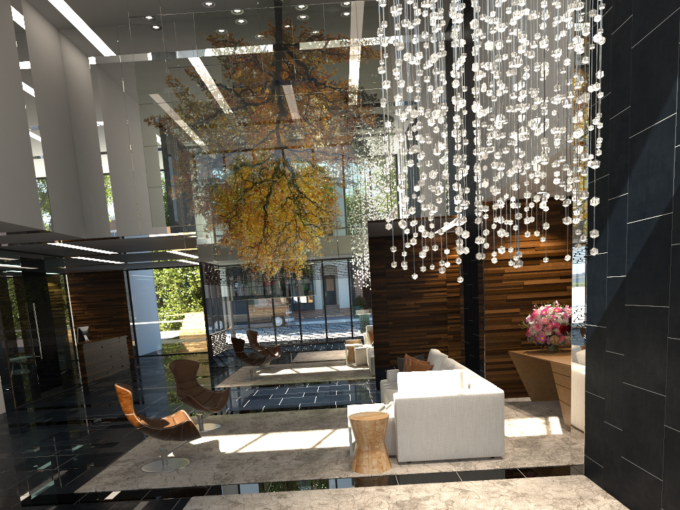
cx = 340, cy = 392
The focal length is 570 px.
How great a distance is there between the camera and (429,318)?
12465mm

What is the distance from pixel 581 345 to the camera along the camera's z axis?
15.9 feet

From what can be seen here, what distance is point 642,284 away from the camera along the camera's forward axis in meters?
3.81

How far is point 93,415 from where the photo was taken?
29.9 ft

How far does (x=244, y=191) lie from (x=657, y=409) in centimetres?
653

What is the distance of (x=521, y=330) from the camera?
324 inches

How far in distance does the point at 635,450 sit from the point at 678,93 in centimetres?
226

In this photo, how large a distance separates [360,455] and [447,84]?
663 cm

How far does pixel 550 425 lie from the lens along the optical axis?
6.70 m

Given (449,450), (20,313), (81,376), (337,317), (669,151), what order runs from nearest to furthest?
(669,151) < (449,450) < (337,317) < (20,313) < (81,376)

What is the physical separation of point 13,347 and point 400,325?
754 centimetres

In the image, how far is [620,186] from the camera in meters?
4.03

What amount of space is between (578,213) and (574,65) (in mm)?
2293

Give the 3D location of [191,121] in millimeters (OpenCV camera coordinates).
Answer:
(-2122, -3880, 8187)

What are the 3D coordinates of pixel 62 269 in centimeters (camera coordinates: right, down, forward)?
(-591, -261, 1217)

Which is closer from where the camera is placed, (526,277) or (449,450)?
(449,450)

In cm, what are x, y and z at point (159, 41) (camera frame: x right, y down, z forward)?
(-280, -543, 886)

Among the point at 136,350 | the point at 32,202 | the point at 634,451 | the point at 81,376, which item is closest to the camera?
the point at 634,451

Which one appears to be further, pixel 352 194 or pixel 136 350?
pixel 136 350

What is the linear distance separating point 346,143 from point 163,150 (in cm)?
265

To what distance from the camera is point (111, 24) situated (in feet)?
28.8

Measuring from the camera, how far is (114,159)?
9.15 metres
